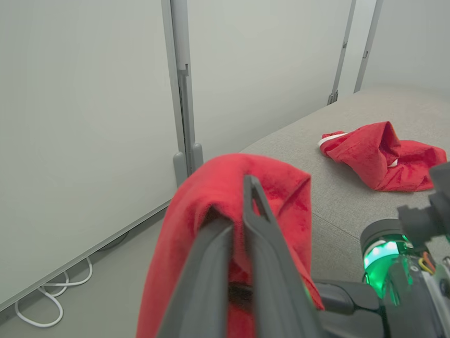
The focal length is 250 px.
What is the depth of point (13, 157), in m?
0.48
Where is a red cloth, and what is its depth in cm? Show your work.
Pixel: (369, 148)
Edge pixels: (366, 184), (394, 130)
Size in the image = √((394 - 366)² + (184 - 130)²) = 61 px
Actual size ≈ 10.4 cm
Distance = focal length · actual size / size in the image = 250 · 10.4 / 61 = 42.6 cm
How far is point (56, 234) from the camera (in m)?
0.61
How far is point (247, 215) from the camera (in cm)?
8.2
